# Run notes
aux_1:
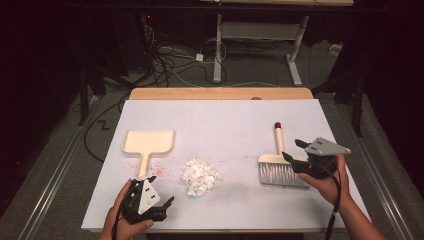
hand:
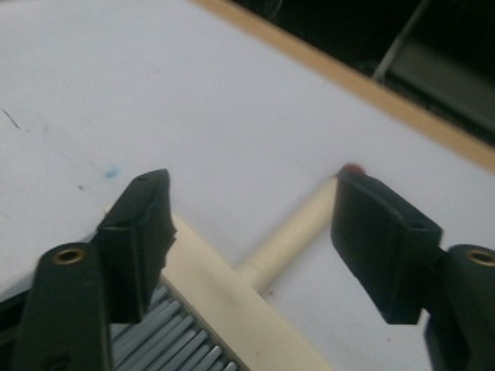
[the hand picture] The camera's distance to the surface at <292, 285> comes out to 8.2 inches.
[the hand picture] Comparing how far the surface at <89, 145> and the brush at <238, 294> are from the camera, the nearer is the brush at <238, 294>.
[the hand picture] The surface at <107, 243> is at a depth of 2.8 inches.
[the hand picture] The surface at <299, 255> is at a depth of 8.8 inches.
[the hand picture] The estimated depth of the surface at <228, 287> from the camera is 7.5 inches.
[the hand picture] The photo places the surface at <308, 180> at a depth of 10.8 inches.
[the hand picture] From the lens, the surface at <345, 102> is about 14.6 inches away.
